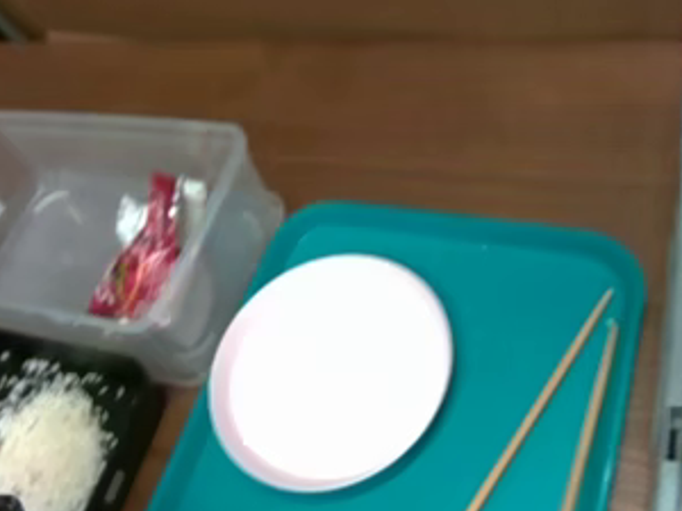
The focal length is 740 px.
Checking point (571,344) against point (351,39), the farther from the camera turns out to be point (351,39).
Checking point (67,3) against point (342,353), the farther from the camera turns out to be point (67,3).
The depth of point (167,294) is 52 centimeters.
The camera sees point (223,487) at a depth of 53 centimeters.
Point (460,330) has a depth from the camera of 54 centimeters.
